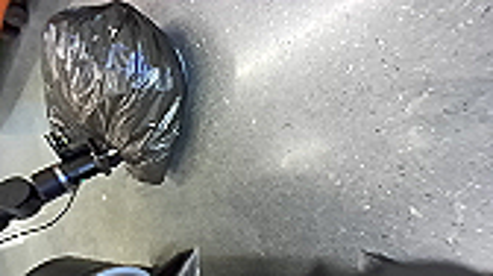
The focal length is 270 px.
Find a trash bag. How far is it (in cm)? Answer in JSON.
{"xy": [112, 71], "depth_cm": 44.0}
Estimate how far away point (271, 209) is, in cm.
46.1
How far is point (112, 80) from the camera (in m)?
0.440
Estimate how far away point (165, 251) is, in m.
0.668
